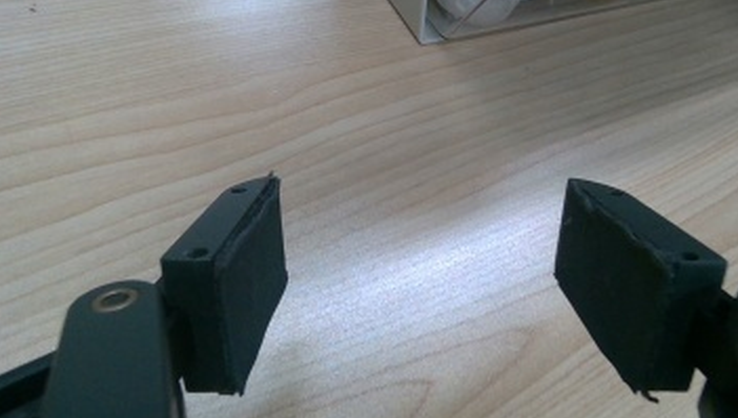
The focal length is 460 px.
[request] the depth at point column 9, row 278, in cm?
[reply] about 13.9 cm
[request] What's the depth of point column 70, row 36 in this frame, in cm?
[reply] about 19.5 cm
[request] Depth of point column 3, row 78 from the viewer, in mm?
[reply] about 180 mm
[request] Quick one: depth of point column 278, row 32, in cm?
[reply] about 21.1 cm
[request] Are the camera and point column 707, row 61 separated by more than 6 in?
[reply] yes
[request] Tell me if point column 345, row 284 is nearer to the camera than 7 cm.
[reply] no
